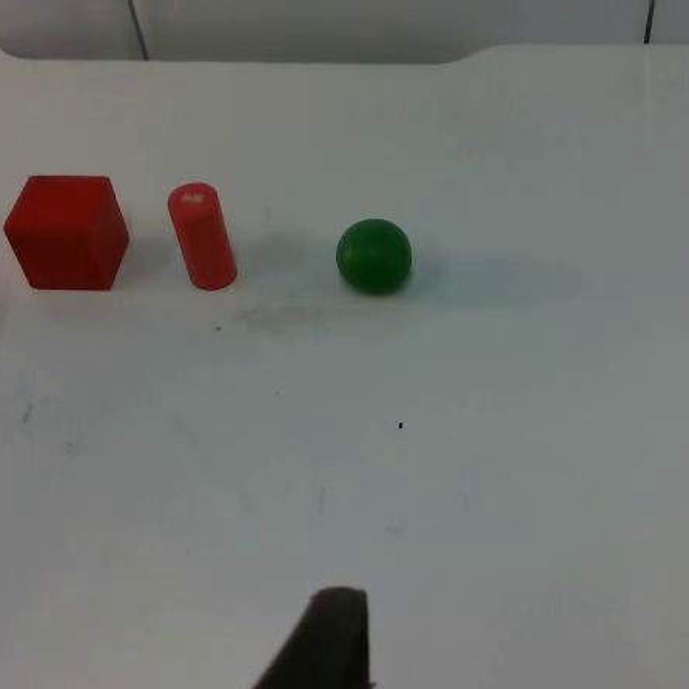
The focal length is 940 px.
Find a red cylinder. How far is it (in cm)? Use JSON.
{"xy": [201, 236], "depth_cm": 54.1}
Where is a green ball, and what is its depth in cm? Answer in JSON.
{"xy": [373, 255], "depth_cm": 54.0}
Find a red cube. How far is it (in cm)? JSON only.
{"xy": [63, 230], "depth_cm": 54.1}
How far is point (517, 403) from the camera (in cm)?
50.4
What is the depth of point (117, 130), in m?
0.688
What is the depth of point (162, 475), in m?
0.484
